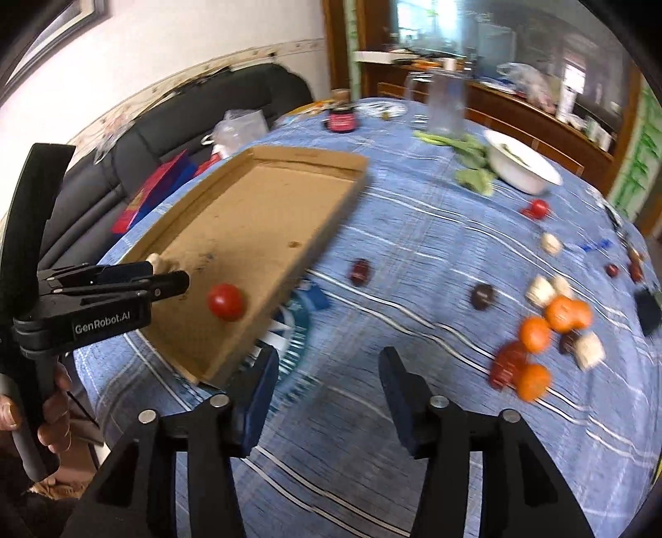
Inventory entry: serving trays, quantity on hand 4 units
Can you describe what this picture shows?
A black two-jawed gripper is held over a cloth-covered table with a shallow brown tray holding a red tomato, a white bowl, a clear pitcher and scattered small fruits and vegetables.
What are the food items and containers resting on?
A table with a blue striped cloth
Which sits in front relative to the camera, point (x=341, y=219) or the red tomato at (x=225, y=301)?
red tomato at (x=225, y=301)
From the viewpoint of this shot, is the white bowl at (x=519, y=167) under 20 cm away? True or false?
False
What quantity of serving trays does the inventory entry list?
4 units
